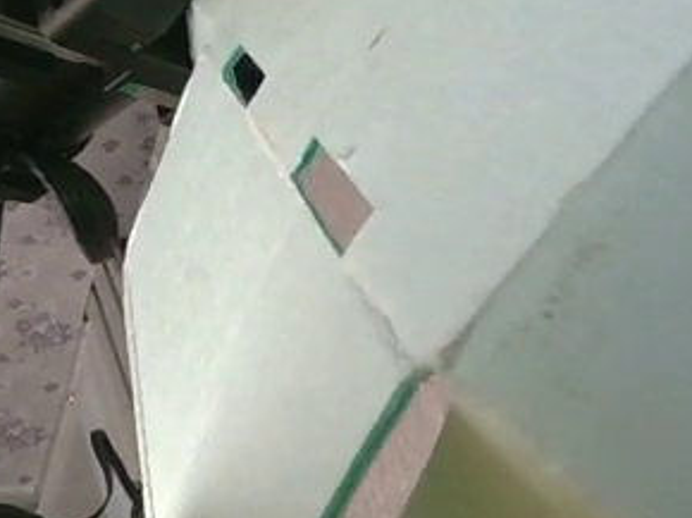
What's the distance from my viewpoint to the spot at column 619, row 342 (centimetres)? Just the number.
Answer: 6.9
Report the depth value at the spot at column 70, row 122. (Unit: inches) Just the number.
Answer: 8.1
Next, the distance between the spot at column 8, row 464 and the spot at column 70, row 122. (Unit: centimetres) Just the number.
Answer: 68.3
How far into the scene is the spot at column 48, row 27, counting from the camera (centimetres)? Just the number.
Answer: 16.4
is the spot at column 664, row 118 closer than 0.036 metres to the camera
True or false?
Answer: false
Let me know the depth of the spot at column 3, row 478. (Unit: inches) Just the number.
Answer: 32.0
